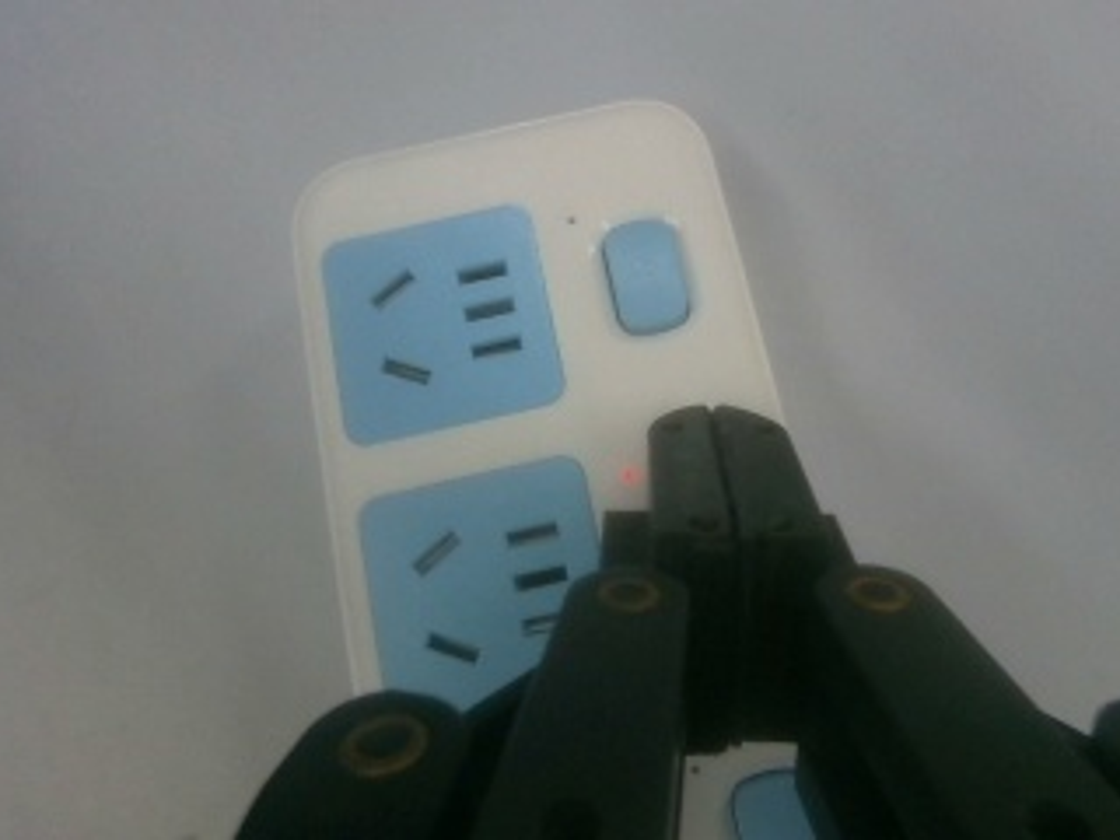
Question: Does the blue switch have a width larger than 1 inch? (yes/no)
Answer: No.

Question: Could you tell me how far apart the blue switch near (645, 274) and the small red light near (628, 474) really are? In inches, please.
Answer: 1.2

Question: Depth of the power strip from the viewer? In inches, please.
Answer: 4.6

Question: The blue switch — how long is it? In inches, please.
Answer: 0.7

Question: From where this photo was taken, how far away is the blue switch? In inches, please.
Answer: 4.6

